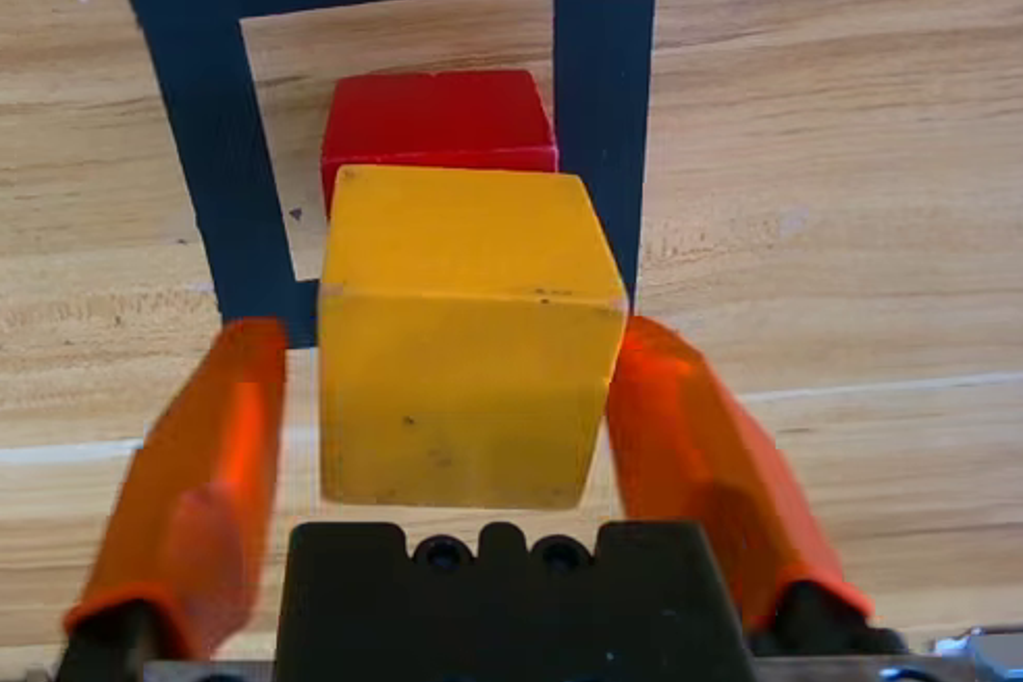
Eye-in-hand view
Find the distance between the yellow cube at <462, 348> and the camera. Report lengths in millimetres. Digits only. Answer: 108
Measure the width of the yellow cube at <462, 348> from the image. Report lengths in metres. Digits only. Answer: 0.040
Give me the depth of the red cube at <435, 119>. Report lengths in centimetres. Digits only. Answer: 14.8
